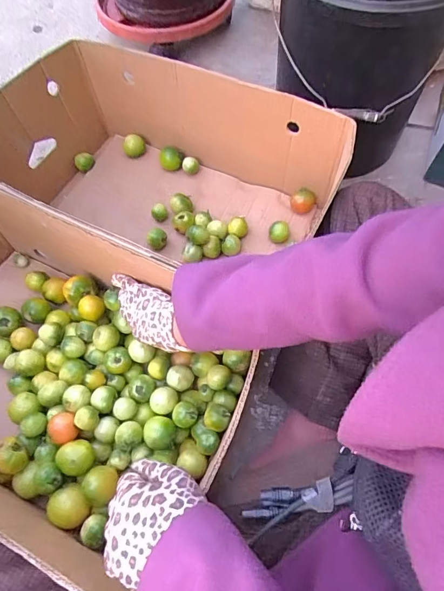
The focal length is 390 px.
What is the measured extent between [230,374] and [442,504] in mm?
390

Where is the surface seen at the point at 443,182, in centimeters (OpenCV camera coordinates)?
(43.3, -22.1, 76.1)

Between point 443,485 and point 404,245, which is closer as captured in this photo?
point 443,485

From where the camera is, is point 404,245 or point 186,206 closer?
point 404,245

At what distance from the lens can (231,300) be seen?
0.372m

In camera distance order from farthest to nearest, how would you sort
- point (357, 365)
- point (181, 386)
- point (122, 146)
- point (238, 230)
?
point (122, 146), point (238, 230), point (181, 386), point (357, 365)

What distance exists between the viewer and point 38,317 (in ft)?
2.110

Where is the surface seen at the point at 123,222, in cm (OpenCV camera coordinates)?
(-18.5, -13.8, 73.7)

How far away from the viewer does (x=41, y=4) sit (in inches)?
43.89

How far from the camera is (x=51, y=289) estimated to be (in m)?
0.659

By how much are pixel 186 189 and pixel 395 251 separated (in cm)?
60.8

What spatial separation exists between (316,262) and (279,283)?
0.039 meters

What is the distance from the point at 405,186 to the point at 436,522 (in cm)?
73.7

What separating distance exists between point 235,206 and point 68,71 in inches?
16.11

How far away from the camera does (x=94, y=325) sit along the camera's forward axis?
610 mm

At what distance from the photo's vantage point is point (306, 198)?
2.404 feet

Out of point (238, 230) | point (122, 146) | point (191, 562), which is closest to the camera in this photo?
point (191, 562)

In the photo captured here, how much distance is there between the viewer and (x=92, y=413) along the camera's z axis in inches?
20.92

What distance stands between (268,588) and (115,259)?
1.343 feet

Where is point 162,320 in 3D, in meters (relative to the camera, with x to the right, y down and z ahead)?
(-0.074, 0.031, 0.485)

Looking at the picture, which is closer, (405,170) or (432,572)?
(432,572)

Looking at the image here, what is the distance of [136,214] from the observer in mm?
747

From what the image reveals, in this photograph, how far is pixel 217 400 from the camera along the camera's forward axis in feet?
1.785
